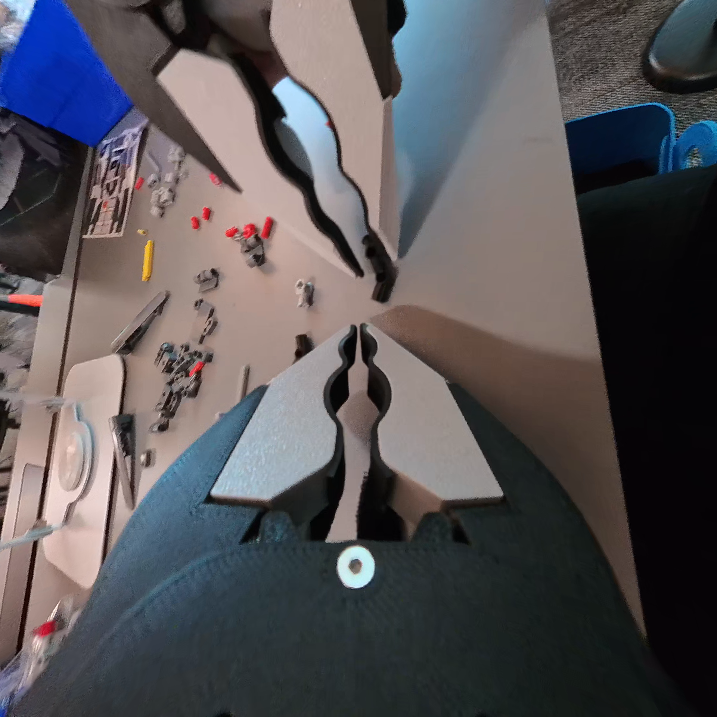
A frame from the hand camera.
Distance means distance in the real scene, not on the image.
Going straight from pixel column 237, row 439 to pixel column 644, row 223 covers 30.5 centimeters.
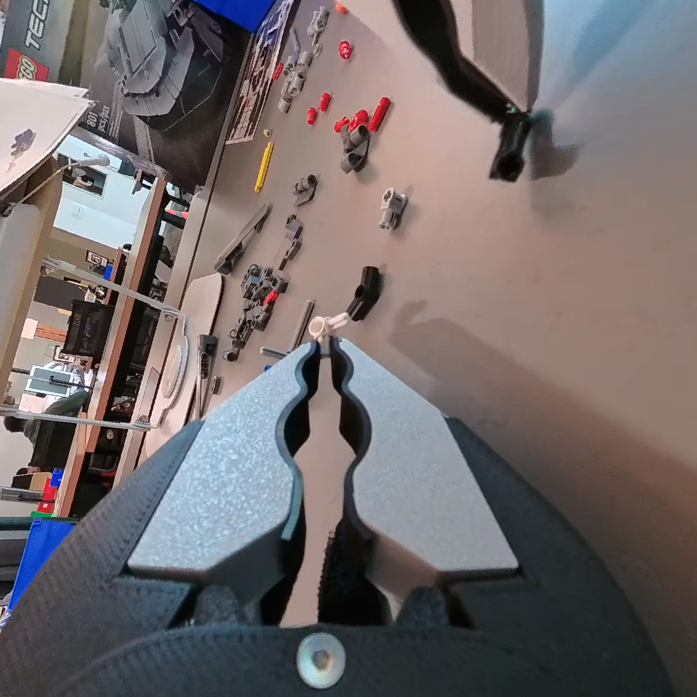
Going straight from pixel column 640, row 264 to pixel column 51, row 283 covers 495.9 centimeters.
